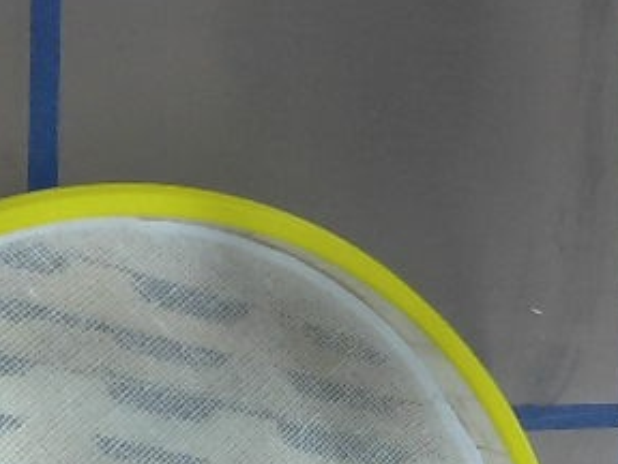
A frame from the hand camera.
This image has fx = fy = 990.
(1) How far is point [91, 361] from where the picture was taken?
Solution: I'd estimate 24.4 centimetres.
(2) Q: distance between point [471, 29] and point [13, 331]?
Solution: Estimated: 23.2 centimetres.
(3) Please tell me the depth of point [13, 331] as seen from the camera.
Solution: 23.5 centimetres.
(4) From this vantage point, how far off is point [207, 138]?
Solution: I'd say 35.0 centimetres.
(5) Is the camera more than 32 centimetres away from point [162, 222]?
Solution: nope
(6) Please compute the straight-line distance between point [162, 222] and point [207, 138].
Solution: About 10.8 centimetres apart.
